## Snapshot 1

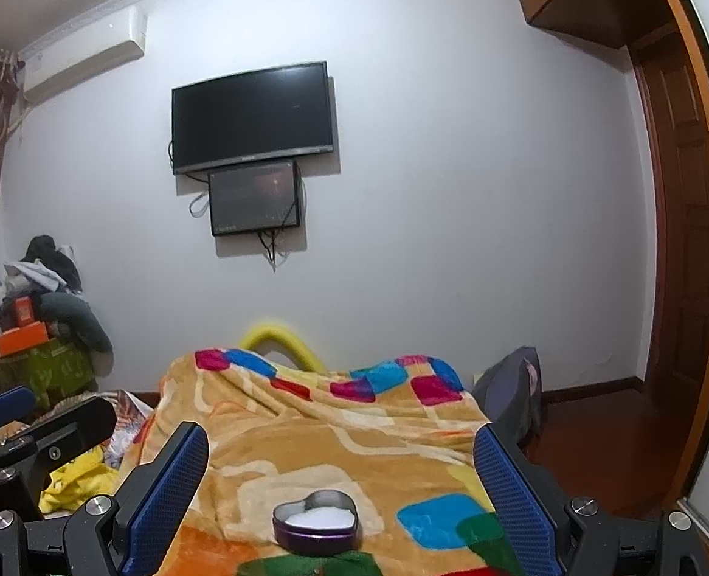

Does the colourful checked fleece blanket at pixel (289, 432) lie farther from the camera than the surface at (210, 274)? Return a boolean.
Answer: False
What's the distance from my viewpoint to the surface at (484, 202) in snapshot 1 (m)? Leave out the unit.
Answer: 1.59
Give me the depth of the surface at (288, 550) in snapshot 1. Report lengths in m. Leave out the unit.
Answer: 0.33
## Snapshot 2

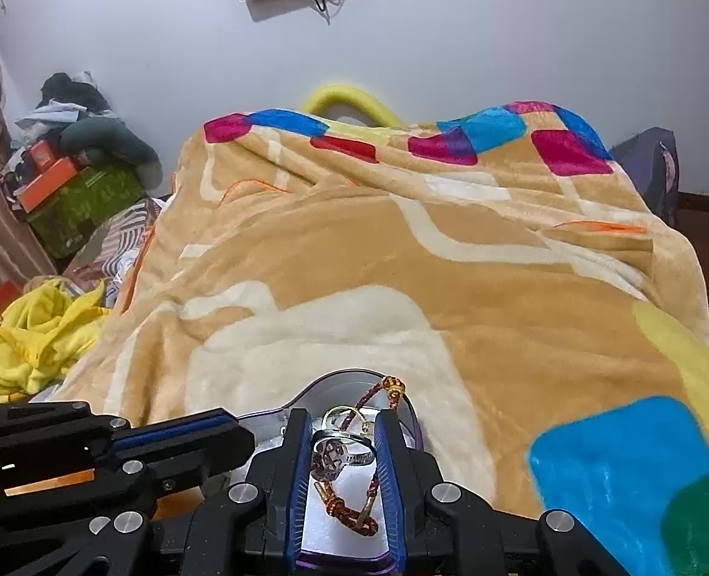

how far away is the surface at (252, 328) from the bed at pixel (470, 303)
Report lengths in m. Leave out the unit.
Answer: 0.15
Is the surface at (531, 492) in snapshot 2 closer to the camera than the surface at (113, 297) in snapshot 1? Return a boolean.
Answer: True
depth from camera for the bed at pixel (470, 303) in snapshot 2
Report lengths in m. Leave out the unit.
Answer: 0.23
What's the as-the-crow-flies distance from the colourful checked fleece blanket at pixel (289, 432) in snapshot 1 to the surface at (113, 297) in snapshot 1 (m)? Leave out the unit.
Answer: 1.52
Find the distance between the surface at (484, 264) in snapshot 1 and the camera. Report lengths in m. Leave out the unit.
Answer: 1.63
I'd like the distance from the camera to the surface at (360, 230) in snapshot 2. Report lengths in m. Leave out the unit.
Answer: 0.28
